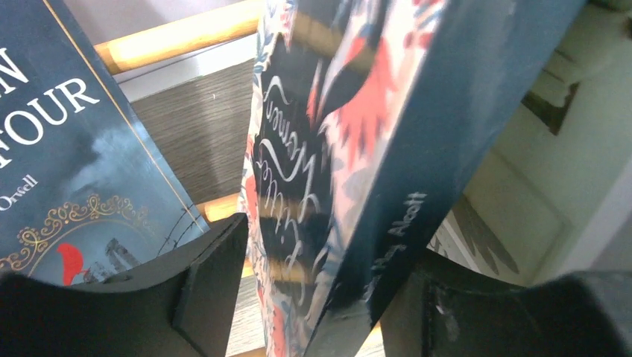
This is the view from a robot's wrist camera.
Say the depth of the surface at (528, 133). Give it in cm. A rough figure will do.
8 centimeters
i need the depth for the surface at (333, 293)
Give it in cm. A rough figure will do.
8 centimeters
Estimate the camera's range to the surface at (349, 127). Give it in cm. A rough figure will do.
7 centimeters
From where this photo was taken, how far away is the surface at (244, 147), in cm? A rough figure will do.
28 centimeters
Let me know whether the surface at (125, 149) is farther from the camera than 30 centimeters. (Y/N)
N
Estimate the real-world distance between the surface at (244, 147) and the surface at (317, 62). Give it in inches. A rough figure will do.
8 inches
